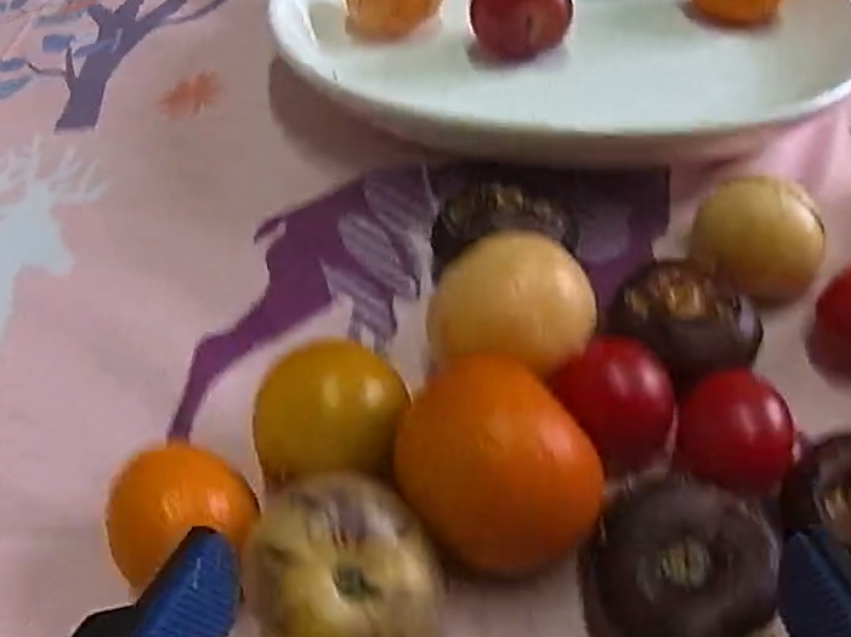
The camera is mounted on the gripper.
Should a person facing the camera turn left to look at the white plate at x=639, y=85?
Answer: Yes
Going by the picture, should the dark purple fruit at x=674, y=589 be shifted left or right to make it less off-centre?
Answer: Left
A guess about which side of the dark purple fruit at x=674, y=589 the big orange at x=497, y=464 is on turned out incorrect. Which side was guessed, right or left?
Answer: Right
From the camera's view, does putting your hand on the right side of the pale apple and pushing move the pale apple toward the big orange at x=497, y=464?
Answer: No
